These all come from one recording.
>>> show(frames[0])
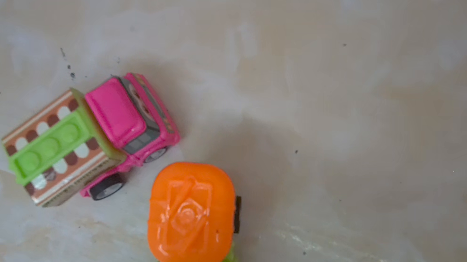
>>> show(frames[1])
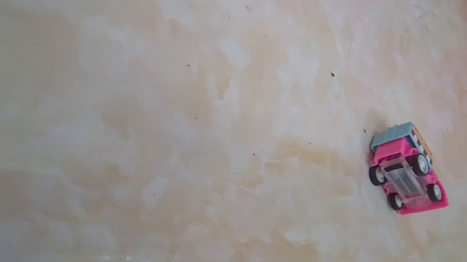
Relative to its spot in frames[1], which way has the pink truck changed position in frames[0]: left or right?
left
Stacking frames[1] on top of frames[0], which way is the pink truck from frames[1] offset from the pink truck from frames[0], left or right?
right
